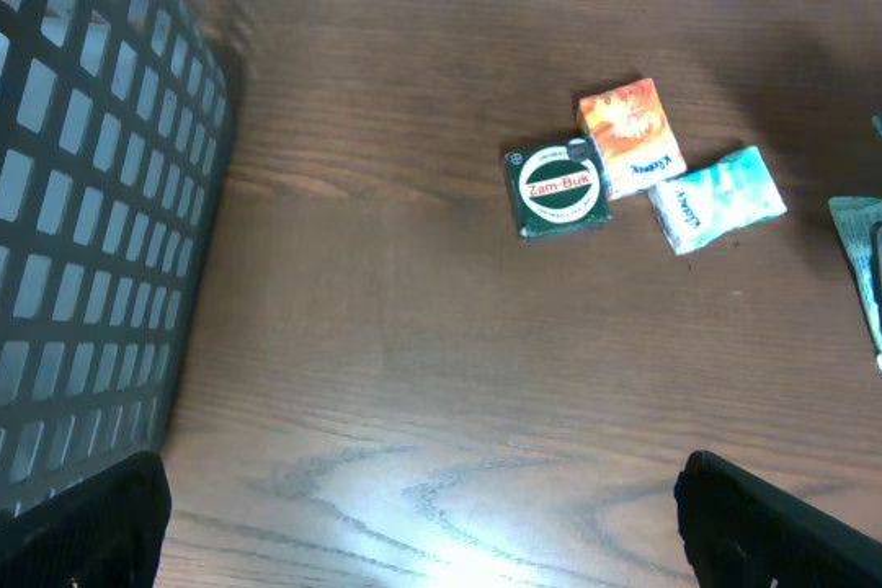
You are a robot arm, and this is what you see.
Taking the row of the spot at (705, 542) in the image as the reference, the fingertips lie above it.
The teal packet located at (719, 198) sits 0.344 m from the gripper's fingertips.
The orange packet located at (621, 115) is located 0.351 m from the end effector's fingertips.
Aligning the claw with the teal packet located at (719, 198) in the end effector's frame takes 0.203 m right and 0.025 m down.
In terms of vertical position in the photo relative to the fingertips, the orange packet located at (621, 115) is further up.
